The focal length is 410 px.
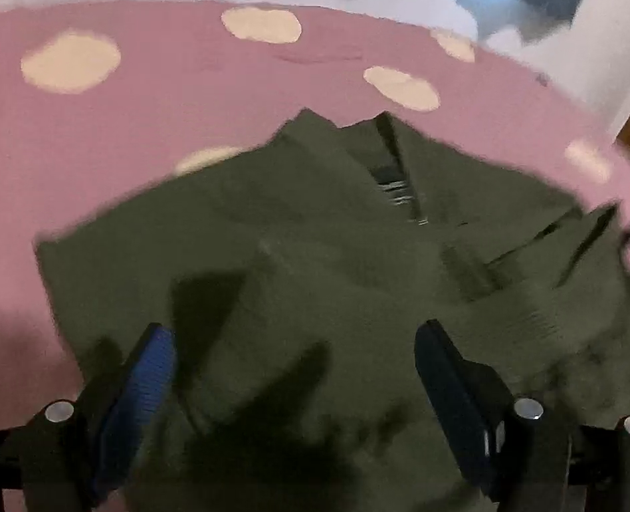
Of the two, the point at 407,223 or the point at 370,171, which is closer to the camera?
the point at 407,223

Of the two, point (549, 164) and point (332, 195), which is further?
point (549, 164)

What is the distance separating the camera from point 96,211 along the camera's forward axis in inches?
8.77

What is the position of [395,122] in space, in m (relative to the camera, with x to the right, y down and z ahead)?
(0.079, -0.127, 0.374)

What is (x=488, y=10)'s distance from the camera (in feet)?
2.88

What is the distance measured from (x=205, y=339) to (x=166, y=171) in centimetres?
13.2

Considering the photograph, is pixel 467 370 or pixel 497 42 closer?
pixel 467 370

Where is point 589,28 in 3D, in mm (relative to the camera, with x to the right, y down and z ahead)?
(1031, -798, 1074)

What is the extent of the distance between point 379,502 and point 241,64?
15.53 inches

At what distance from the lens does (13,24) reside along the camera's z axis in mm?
310

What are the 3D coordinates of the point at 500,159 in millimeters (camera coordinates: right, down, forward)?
(222, -110, 441)

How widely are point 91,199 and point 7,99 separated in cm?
15.0

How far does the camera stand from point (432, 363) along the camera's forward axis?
10.5 centimetres

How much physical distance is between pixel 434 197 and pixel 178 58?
0.914 ft

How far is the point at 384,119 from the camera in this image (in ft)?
1.24

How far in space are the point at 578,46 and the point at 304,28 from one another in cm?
127.7

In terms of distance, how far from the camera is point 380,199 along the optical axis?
0.992ft

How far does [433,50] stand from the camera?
588mm

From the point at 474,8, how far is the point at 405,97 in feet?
2.18

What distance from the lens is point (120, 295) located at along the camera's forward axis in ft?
0.63

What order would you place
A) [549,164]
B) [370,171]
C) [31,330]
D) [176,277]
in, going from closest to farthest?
1. [31,330]
2. [176,277]
3. [370,171]
4. [549,164]

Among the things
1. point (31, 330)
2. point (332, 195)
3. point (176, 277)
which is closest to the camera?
point (31, 330)

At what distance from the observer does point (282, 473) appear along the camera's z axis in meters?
0.16
